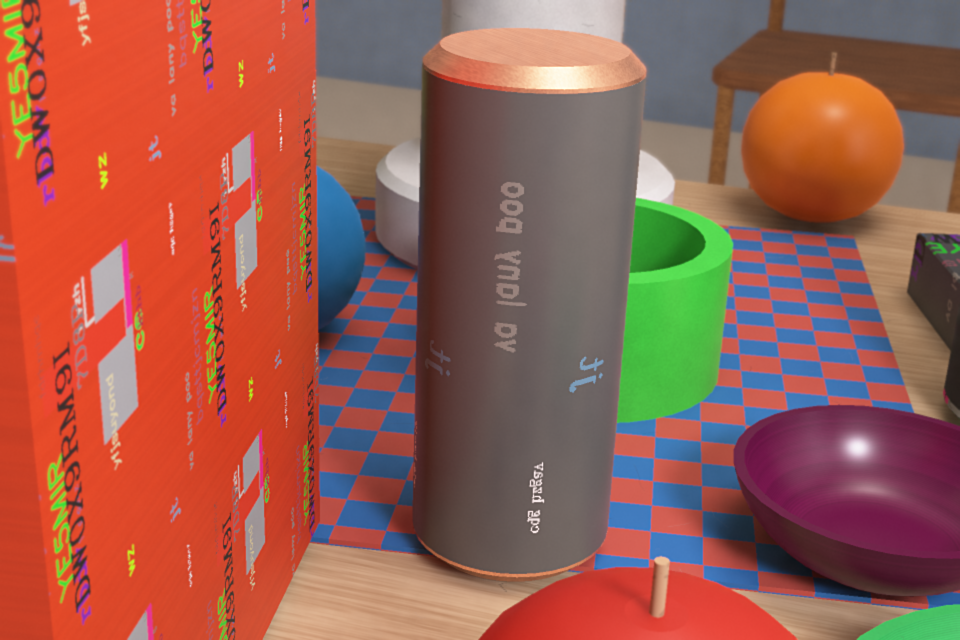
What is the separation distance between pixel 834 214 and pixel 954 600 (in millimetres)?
293

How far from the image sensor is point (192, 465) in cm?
26.0

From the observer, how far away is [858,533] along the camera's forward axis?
1.224 ft

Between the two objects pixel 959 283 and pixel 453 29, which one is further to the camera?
pixel 453 29

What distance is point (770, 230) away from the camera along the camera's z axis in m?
0.62

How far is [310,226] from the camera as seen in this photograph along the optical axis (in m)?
0.34

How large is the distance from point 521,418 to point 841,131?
32.2 cm

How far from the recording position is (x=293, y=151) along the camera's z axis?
31.3 cm

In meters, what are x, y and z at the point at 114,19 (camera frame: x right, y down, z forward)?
(-0.055, -0.045, 0.205)

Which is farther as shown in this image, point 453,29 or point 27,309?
point 453,29

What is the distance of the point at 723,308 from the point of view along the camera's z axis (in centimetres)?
45.4

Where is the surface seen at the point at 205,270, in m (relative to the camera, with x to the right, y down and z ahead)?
(-0.052, -0.009, 0.258)

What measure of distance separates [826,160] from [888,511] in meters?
0.25

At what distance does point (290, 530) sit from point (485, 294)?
80 mm

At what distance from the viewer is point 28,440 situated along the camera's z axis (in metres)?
0.19

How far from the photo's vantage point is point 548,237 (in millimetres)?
312
